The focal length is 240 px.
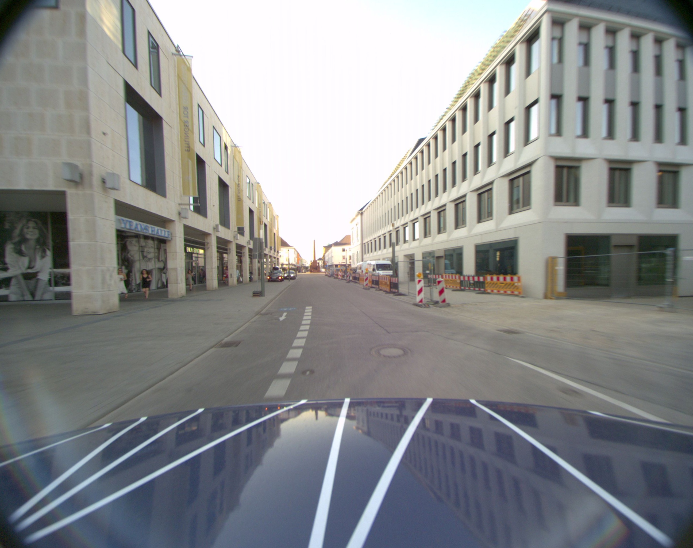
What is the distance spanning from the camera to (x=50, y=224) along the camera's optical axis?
10904mm

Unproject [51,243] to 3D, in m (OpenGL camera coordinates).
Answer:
(-13.34, 1.49, -10.94)

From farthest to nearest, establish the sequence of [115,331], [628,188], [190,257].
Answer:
[190,257]
[628,188]
[115,331]

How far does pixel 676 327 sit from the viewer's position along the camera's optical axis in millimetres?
6481

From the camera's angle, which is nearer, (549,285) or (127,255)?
(549,285)

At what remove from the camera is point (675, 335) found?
5.95 meters

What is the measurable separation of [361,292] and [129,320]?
1172 centimetres

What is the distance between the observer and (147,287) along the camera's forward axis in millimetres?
12899

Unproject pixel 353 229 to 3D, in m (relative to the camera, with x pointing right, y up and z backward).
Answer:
(1.39, 11.03, -56.65)

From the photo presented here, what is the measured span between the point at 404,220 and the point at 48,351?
2693 centimetres

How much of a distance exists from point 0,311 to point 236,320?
10367 millimetres

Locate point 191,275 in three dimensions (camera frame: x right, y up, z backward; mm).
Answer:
(-11624, 101, -18020)

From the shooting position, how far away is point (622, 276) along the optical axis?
1214 cm

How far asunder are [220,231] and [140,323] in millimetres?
13570

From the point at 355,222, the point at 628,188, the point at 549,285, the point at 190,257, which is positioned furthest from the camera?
the point at 355,222

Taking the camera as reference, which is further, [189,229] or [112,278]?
[189,229]

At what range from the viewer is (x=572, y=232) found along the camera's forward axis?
11264 mm

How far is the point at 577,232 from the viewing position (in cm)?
1128

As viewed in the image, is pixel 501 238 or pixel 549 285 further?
pixel 501 238

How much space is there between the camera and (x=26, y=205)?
9296mm

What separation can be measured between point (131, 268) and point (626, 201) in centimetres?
2717

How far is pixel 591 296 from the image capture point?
11589 millimetres

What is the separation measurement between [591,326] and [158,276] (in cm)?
2259
